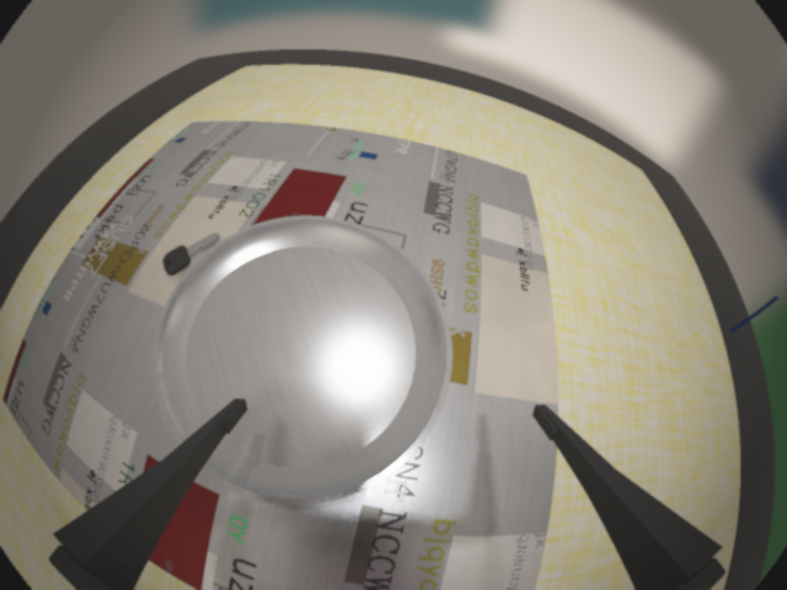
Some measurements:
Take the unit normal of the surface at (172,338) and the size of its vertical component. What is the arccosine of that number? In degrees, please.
About 37 degrees
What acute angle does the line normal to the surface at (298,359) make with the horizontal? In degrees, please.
About 90 degrees
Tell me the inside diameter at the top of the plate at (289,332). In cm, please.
About 15.0 centimeters
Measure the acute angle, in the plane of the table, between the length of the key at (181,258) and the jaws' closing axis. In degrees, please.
About 40 degrees
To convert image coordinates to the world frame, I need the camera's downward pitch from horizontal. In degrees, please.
About 58 degrees
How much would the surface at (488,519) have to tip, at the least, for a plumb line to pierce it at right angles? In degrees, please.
About 0 degrees
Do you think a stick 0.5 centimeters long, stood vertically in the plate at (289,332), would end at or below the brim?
Yes
